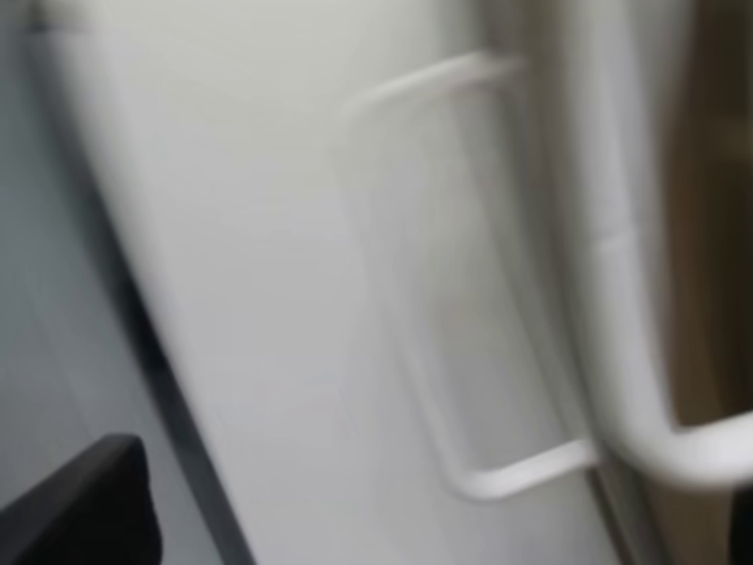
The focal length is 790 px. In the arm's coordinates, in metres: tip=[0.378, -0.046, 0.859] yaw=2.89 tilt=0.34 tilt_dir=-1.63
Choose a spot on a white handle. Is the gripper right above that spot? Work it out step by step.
White handle: pixel (413, 91)
Going straight down, the gripper lands at: (442, 325)
Error right in the picture: about -0.010 m
Error up in the picture: about 0.071 m
Picture right, in the arm's axes = (cos(yaw), sin(yaw)) = (cos(2.89), sin(2.89)) = (-0.969, 0.249)
Picture up, in the arm's axes = (-sin(yaw), cos(yaw)) = (-0.249, -0.969)
Move = error right * picture right + error up * picture up = -0.010 * (-0.969, 0.249) + 0.071 * (-0.249, -0.969) = (-0.008, -0.071) m
New position = tip + move = (0.378, -0.046) + (-0.008, -0.071) = (0.370, -0.117) m
Distance to move = sqrt((-0.008)^2 + (-0.071)^2) = 0.071 m
Lined up (within 0.02 m)? 0.071 >= 0.02, so no
